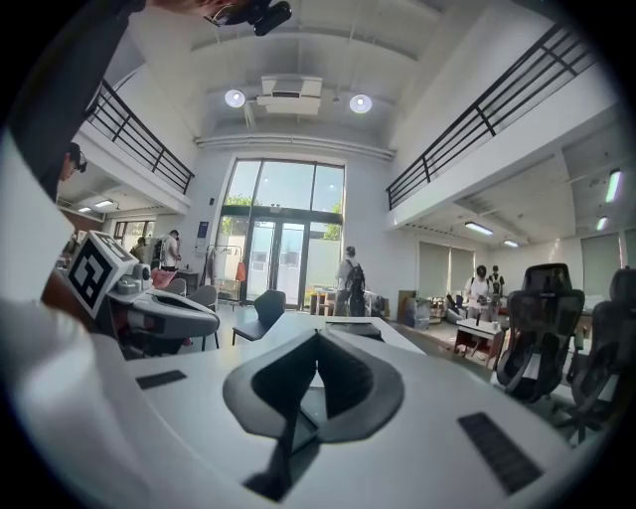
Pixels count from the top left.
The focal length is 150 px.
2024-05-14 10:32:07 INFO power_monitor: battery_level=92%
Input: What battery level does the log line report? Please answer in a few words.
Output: 92%
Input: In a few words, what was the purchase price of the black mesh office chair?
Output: The photo cannot show that.
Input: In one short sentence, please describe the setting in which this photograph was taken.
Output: It is a bright, high-ceilinged indoor workspace with railed upper levels.
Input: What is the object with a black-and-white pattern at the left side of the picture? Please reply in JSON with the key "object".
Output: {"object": "white cube with a black-and-white square marker"}
Input: When you look at this photo, can you tell me which of the two, pixel (216, 256) or the tabletop seen at (298, 326), is positioned farther away from the camera that took it?
Output: pixel (216, 256)
